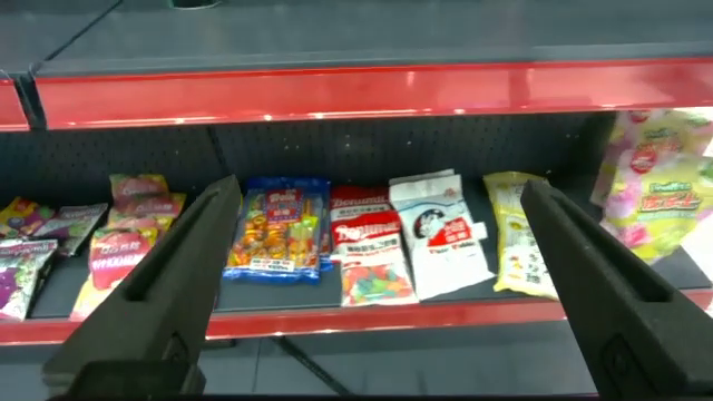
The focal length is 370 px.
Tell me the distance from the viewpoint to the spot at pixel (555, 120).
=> 0.691 m
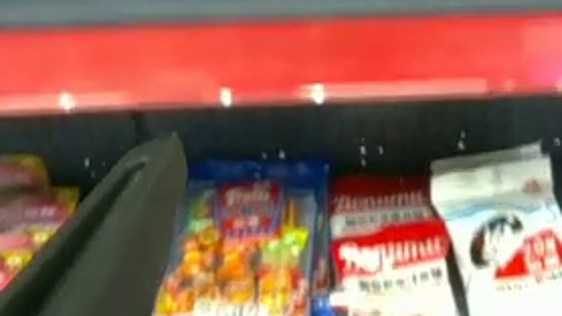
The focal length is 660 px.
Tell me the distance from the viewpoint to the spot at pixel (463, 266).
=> 0.659 m
